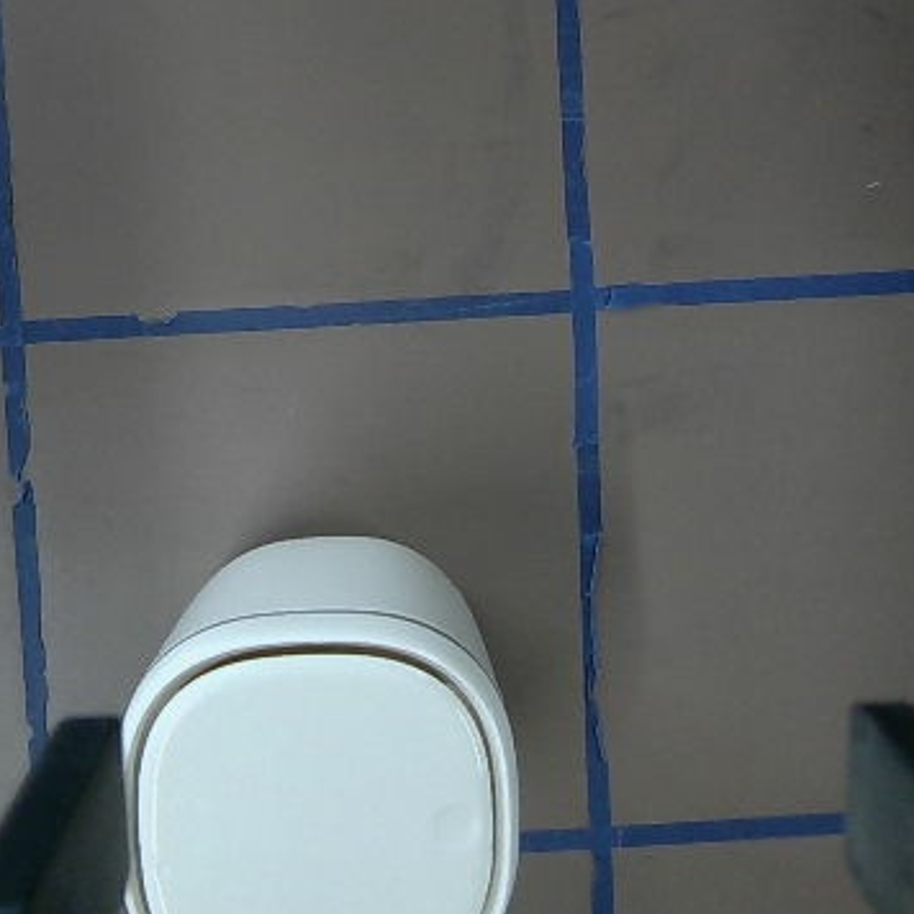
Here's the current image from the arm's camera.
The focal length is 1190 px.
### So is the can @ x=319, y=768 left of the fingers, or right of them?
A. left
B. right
A.

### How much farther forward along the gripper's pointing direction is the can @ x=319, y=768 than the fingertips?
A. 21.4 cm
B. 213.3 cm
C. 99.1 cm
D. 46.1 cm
A.

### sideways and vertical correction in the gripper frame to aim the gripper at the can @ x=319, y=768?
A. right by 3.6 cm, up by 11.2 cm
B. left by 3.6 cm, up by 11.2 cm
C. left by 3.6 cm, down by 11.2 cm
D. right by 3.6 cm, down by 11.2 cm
C.

